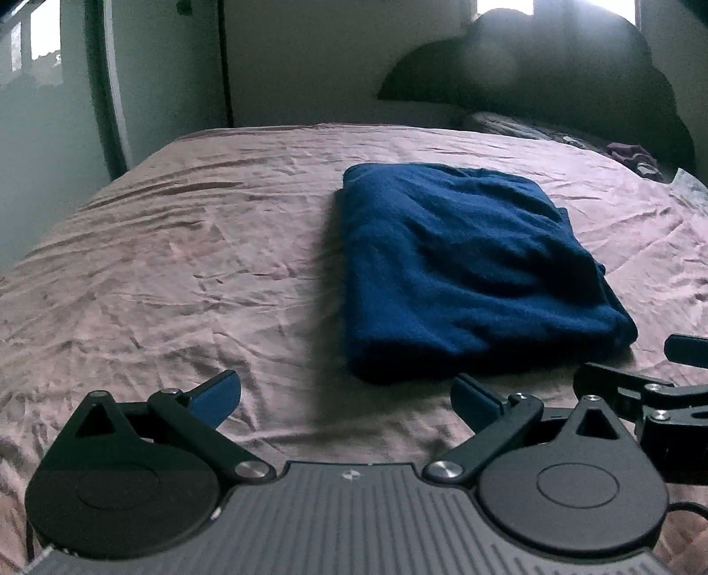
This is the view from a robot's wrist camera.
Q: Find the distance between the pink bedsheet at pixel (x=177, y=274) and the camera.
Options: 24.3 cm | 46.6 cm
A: 24.3 cm
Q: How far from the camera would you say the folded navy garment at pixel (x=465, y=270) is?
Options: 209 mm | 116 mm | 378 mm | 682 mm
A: 209 mm
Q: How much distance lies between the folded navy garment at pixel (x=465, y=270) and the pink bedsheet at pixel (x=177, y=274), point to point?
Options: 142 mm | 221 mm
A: 221 mm
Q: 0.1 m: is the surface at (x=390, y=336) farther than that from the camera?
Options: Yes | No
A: Yes
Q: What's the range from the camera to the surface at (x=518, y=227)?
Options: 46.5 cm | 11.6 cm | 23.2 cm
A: 23.2 cm
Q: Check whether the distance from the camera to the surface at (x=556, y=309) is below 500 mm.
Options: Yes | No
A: Yes
